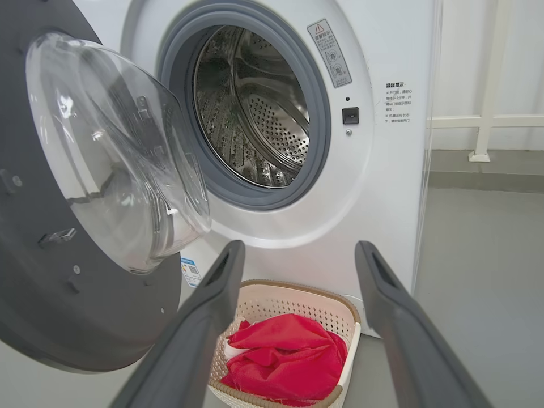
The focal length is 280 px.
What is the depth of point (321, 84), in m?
0.39
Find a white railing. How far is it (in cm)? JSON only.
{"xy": [486, 120], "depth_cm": 110.2}
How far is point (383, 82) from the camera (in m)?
0.34
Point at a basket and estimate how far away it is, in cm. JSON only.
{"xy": [270, 298], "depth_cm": 64.7}
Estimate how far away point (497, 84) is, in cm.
102.3
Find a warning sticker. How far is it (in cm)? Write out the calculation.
Location: (320, 30)
Opposite edges: (316, 22), (345, 84)
Size in pixels = sqrt((345 - 316)^2 + (84 - 22)^2) = 68 px
True size: about 8.5 cm
Depth = focal length * true size / size in pixels = 280 * 8.5 / 68 = 35.0 cm
